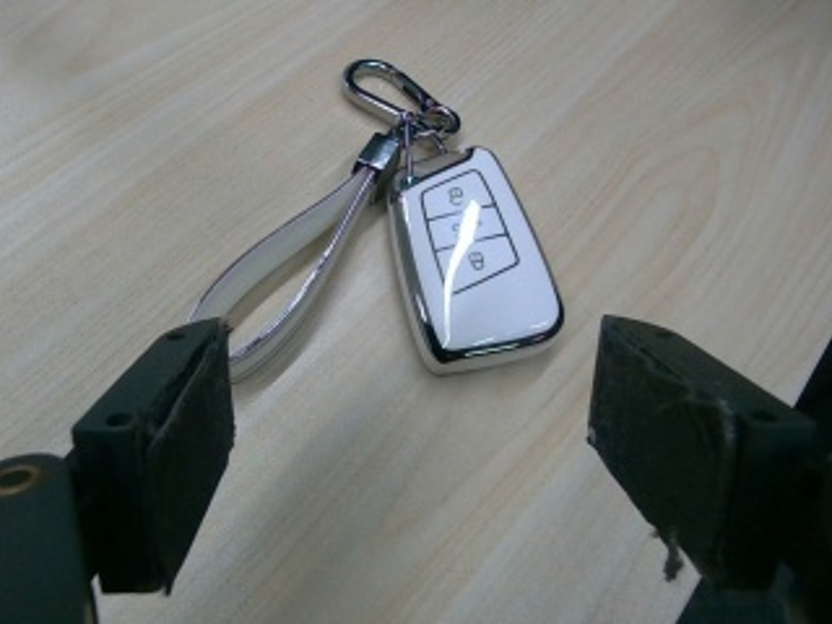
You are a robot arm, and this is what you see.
Wider than 10 centimetres? I mean the fob near column 484, row 310. Reply YES or NO.
NO
Taking depth into account, what's the distance between the pale loop strap near column 336, row 209 and the chrome carabiner clip near column 435, row 120 in centimetres? A rough figure will do. Don't use digits.
Five centimetres
Of the two, the chrome carabiner clip near column 435, row 120 and the fob near column 484, row 310, which one is farther back?
The chrome carabiner clip
How much distance separates the camera from the pale loop strap near column 336, row 209 in centimetres? A rough figure will do. Don't use digits.
Seventeen centimetres
